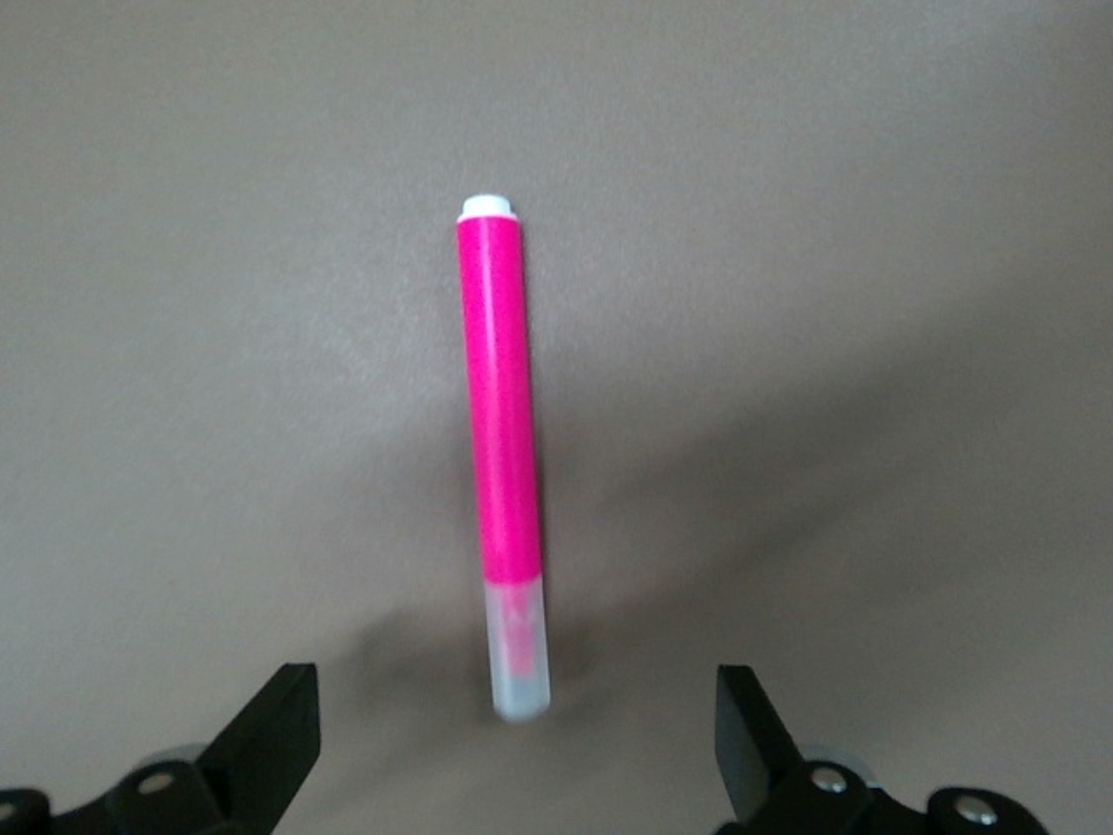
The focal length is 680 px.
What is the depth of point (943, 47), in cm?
15.7
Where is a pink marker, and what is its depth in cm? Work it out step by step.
Location: (489, 233)
Edges: (486, 195), (522, 719)
Apparent span = sqrt((522 - 486)^2 + (719 - 195)^2) = 525 px
Physical span: about 12.6 cm
Depth = focal length * physical span / apparent span = 680 * 12.6 / 525 = 16.3 cm
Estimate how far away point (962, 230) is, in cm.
16.2
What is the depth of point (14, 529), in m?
0.169
